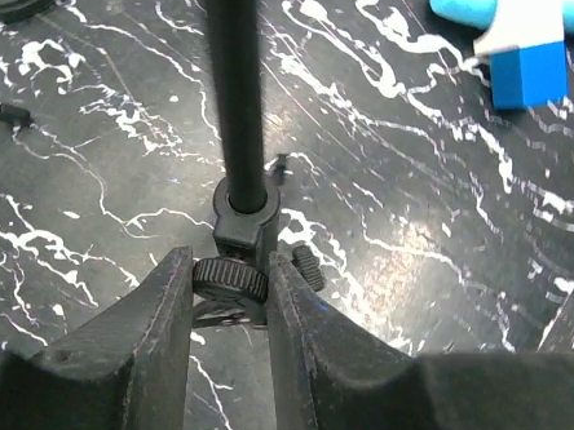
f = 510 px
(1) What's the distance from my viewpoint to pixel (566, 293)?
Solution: 35.5 centimetres
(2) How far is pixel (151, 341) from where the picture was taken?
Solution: 8.1 centimetres
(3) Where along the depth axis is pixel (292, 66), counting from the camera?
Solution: 35.5 centimetres
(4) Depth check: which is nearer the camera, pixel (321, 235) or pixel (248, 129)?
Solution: Pixel (248, 129)
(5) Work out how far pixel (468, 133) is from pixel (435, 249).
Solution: 8.8 centimetres
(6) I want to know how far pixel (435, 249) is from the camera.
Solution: 34.5 centimetres
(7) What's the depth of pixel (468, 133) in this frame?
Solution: 36.6 centimetres
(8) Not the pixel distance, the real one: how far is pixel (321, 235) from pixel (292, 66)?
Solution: 12.1 centimetres
